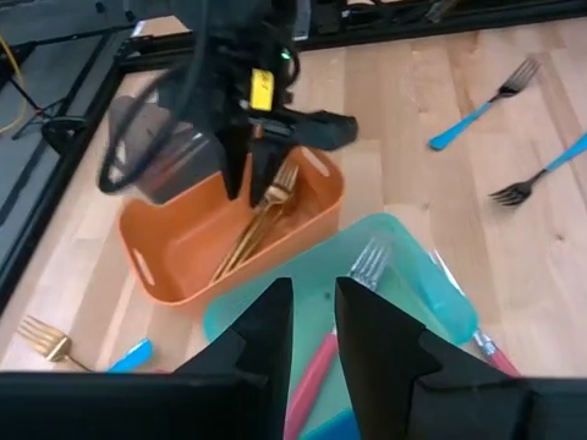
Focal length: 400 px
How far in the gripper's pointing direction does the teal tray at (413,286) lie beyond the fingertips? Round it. Around 23 cm forward.
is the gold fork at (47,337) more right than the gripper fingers No.
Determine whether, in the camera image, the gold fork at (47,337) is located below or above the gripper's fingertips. In the camera image, the gold fork at (47,337) is below the gripper's fingertips.
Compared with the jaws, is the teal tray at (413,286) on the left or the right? For the teal tray at (413,286), it's right.
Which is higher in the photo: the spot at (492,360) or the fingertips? In the photo, the fingertips appear higher than the spot at (492,360).
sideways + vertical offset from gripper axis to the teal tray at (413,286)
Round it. It's 12 cm right and 12 cm down.
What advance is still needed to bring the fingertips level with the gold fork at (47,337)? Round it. Close to 25 cm.
